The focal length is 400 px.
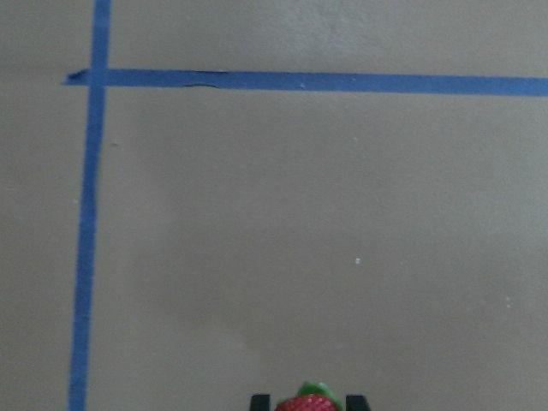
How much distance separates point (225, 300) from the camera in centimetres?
20.7

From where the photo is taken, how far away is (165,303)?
0.208m

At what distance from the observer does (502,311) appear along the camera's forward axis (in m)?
0.202

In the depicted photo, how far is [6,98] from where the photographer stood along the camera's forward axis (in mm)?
219

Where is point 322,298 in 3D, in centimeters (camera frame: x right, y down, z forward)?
(2.5, 4.9, 20.5)

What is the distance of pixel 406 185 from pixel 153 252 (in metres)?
0.138

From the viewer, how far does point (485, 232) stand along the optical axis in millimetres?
205

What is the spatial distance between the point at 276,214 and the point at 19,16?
7.23 inches

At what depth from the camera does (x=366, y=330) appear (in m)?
0.203

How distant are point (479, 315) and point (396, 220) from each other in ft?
0.208

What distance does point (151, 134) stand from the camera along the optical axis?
8.46 inches

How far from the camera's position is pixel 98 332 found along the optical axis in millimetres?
208

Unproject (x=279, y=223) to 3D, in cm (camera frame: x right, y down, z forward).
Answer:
(0.2, 1.0, 20.9)

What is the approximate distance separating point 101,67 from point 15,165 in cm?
7.1
